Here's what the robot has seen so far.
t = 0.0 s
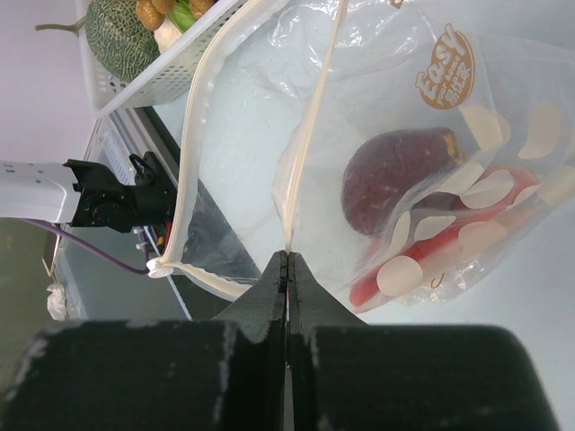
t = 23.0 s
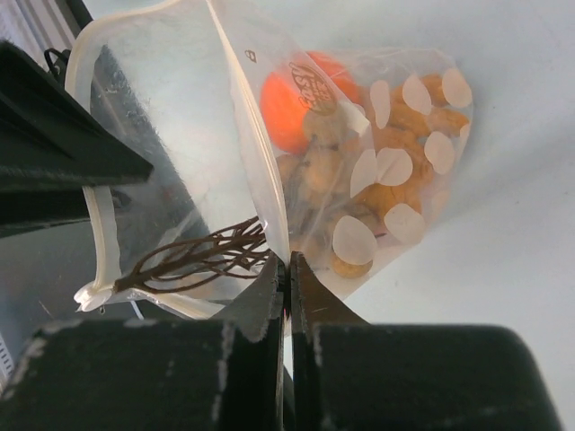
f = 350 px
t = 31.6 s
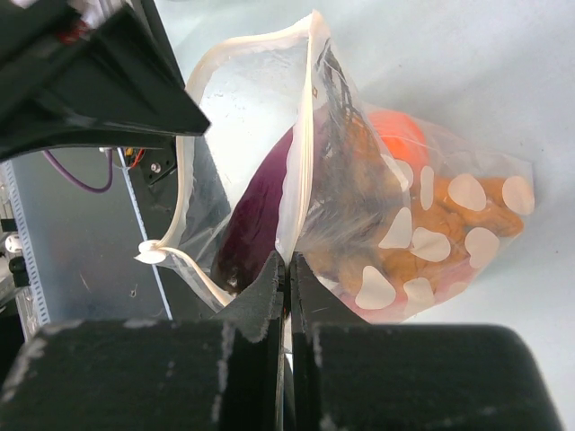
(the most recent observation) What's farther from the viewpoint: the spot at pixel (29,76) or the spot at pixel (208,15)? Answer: The spot at pixel (208,15)
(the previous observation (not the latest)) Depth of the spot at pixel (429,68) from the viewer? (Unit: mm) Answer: 300 millimetres
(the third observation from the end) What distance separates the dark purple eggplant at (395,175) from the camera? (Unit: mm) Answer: 255 millimetres
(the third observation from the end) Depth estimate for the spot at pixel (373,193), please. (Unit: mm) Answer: 260 millimetres
